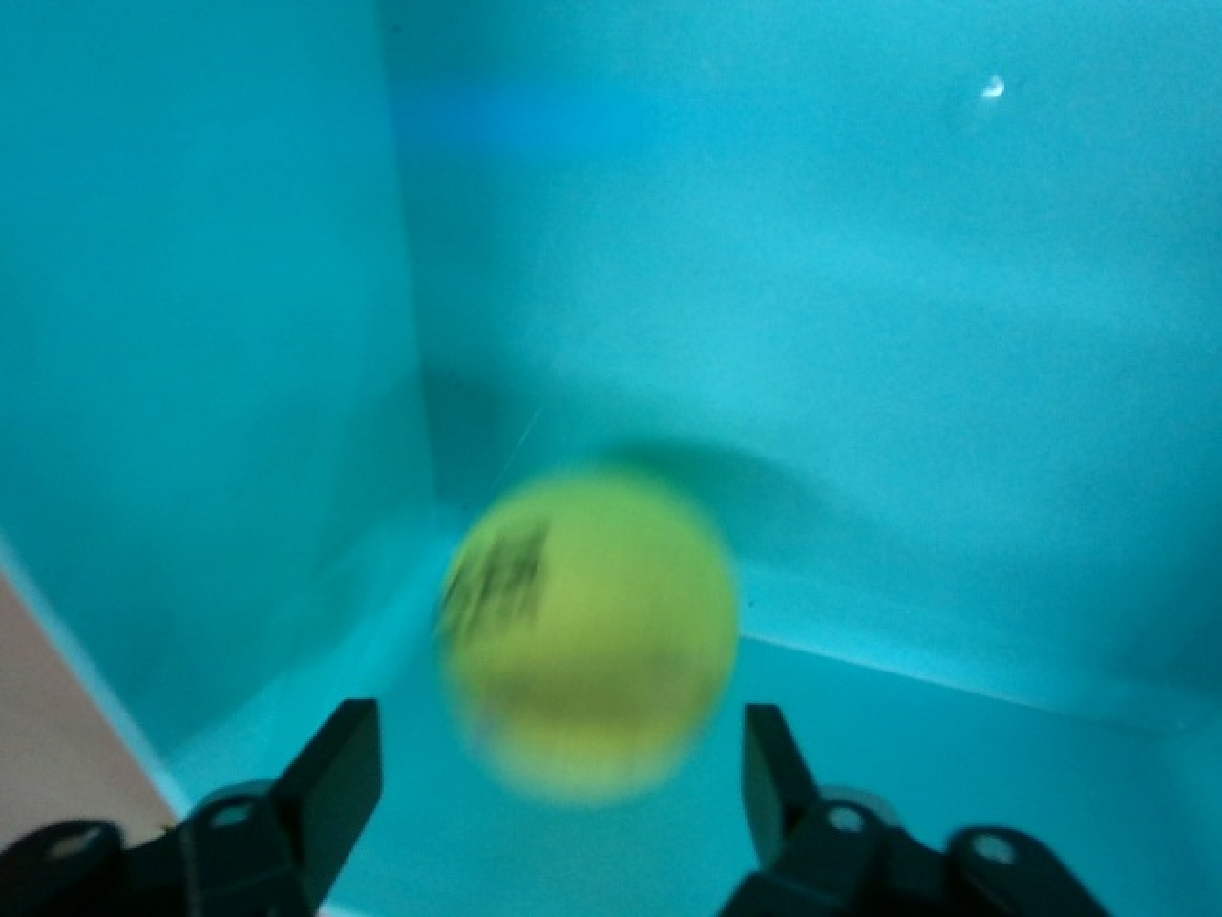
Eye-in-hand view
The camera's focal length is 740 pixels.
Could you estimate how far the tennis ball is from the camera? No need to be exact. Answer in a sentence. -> The tennis ball has a depth from the camera of 17 cm.
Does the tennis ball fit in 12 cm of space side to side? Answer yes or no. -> Yes
